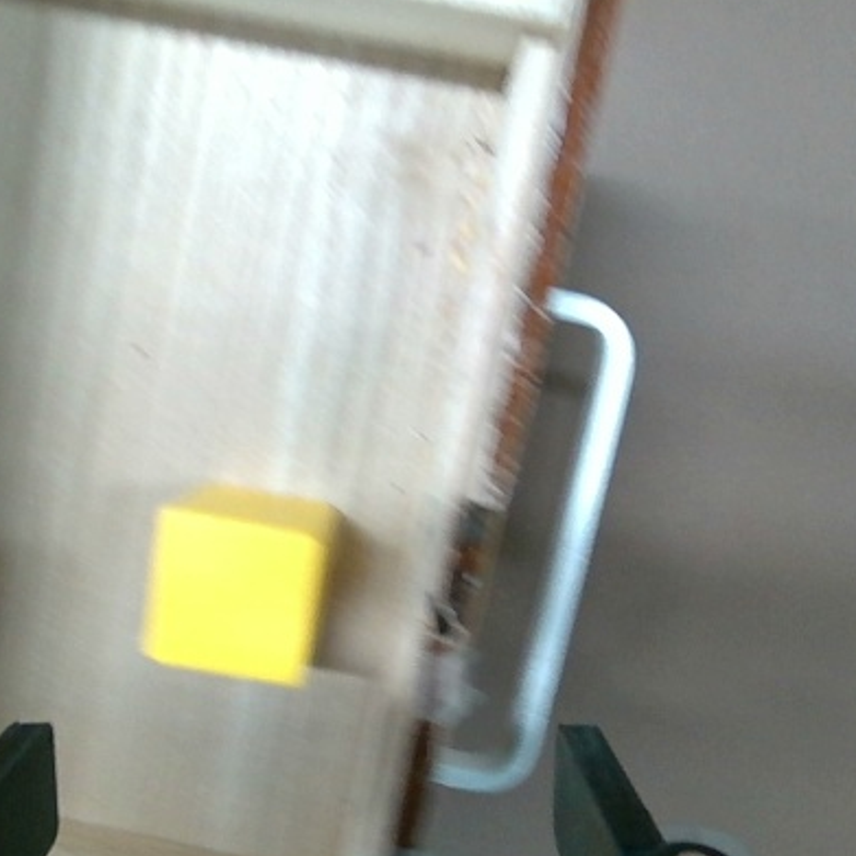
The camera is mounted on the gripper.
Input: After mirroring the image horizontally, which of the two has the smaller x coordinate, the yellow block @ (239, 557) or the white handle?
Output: the white handle
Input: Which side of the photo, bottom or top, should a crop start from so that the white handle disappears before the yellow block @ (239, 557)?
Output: bottom
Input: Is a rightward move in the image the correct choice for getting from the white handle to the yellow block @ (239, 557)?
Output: no
